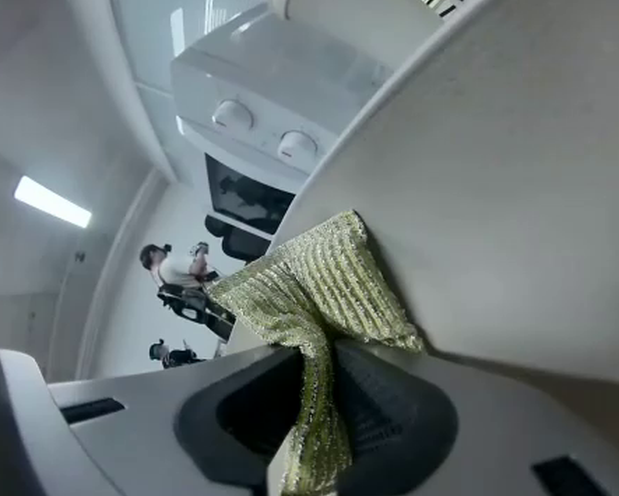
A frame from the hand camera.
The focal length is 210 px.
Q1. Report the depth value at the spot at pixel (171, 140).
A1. 77.6 in

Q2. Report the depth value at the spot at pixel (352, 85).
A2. 7.8 in

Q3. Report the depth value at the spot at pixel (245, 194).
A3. 15.3 in

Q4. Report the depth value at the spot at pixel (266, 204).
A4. 16.0 in

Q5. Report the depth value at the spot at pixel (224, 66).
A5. 6.1 in

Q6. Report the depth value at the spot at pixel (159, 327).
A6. 111.0 in

